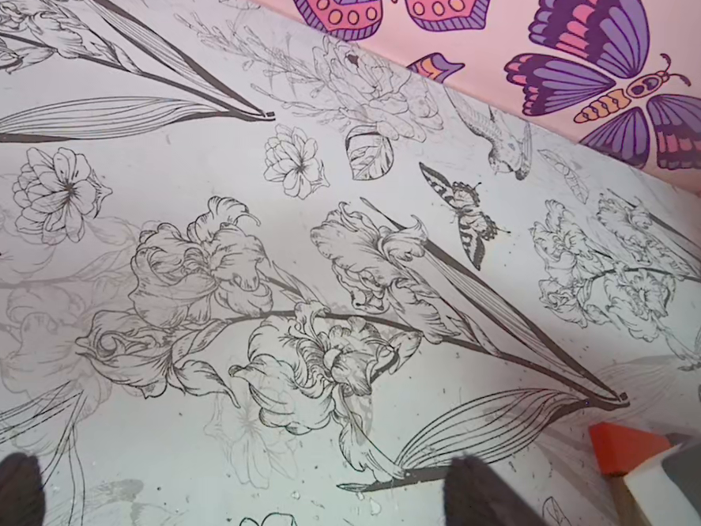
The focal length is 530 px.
(1) Estimate how far the spot at pixel x=319, y=353 lies from the spot at pixel x=152, y=266 in the physical scene. No need to be exact.
Solution: Close to 115 mm.
(2) Estimate how far the spot at pixel x=288, y=440 lies from the spot at pixel x=292, y=386 in the physical scene. No need to be exact.
Solution: Close to 28 mm.
(3) Estimate how far the spot at pixel x=546, y=62 lies from the spot at pixel x=224, y=205 in the physical scene. No need to be exact.
Solution: Close to 415 mm.
(4) checking depth order, the spot at pixel x=546, y=62 or the spot at pixel x=224, y=205 nearer the camera?
Solution: The spot at pixel x=224, y=205 is in front.
